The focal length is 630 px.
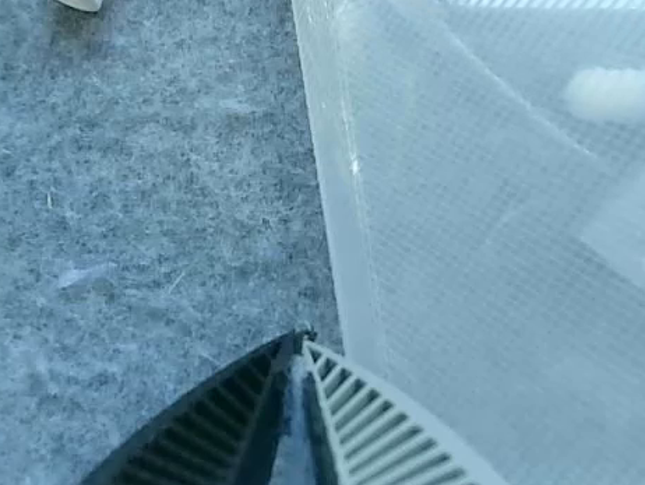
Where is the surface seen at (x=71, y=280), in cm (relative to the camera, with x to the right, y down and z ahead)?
(-6.2, 0.9, 15.6)

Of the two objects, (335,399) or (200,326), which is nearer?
(335,399)

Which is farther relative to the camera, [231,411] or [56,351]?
[56,351]

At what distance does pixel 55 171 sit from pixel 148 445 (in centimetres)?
9.3

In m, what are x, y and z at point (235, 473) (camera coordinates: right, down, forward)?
(-0.013, 0.035, 0.096)

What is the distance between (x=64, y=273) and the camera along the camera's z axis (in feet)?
0.515

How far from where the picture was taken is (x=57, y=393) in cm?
15.0

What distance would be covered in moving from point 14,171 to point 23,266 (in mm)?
26

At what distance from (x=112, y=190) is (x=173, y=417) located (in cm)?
7.6

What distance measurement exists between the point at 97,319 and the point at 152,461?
0.068m

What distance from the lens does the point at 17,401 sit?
15.1 cm

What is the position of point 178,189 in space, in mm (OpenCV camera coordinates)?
(-36, -13, 157)

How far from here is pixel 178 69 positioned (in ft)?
0.544

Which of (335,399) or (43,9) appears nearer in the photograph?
(335,399)

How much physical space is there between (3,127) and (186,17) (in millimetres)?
57

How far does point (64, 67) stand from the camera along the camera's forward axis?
0.169 meters

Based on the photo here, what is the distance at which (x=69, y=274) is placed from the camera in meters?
0.157

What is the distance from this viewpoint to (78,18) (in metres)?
0.172

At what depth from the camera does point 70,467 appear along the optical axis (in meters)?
0.145

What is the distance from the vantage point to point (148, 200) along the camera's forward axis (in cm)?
15.8

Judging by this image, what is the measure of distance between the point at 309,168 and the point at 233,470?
0.269 feet
